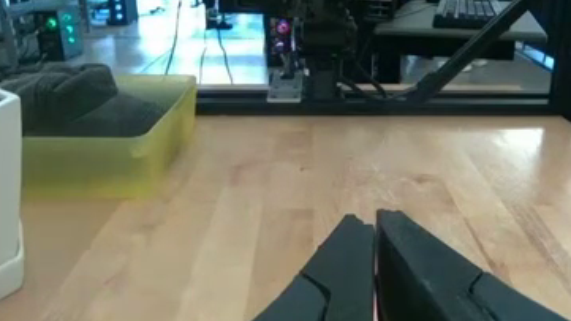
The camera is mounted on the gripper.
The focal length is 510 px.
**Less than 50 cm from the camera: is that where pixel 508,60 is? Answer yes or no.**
No.

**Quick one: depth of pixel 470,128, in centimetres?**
I'd say 69.1 cm.

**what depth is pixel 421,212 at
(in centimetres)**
About 48.4 cm from the camera.

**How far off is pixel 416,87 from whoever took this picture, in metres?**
0.740 m.

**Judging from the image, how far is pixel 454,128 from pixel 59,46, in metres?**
4.963 m or so.

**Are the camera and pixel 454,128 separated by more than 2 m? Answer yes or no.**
No.

